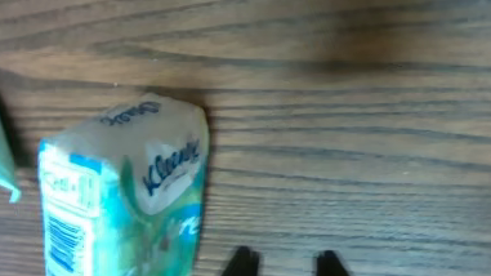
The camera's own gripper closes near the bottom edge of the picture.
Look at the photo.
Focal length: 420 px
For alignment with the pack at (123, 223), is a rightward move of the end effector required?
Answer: No.
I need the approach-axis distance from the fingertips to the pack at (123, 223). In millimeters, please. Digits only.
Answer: 15
